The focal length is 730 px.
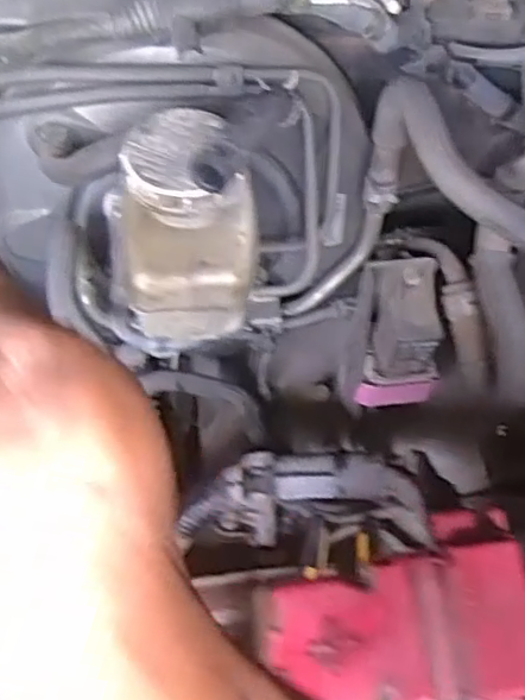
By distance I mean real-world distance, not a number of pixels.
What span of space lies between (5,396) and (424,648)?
191mm

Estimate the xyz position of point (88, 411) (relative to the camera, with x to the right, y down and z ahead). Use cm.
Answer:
(-3.9, 1.4, 16.7)

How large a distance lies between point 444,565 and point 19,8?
0.353 meters

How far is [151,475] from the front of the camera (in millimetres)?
170

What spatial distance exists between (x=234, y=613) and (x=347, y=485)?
114 mm

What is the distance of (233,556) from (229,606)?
32mm

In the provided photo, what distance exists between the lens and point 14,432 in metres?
0.159

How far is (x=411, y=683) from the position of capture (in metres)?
0.273

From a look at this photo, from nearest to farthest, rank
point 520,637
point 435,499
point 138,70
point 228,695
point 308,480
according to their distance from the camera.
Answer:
1. point 228,695
2. point 520,637
3. point 138,70
4. point 435,499
5. point 308,480

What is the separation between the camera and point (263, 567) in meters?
0.504

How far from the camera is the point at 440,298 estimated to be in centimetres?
45.9

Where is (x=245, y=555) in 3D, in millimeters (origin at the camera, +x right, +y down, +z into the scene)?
(-11, 139, 512)

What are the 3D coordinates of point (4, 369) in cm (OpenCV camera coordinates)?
(-5.8, 0.4, 16.5)

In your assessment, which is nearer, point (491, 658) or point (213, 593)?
point (491, 658)

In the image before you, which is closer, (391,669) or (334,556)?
(391,669)

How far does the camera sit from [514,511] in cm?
44.1

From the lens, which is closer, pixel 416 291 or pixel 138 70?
pixel 138 70

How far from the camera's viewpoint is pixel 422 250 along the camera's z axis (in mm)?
473

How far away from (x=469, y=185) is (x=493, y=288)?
0.086 m

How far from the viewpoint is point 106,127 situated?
0.417 meters

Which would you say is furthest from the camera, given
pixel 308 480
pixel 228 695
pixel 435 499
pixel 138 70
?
pixel 308 480

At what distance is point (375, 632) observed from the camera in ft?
0.911

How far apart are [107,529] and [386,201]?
33.6 centimetres
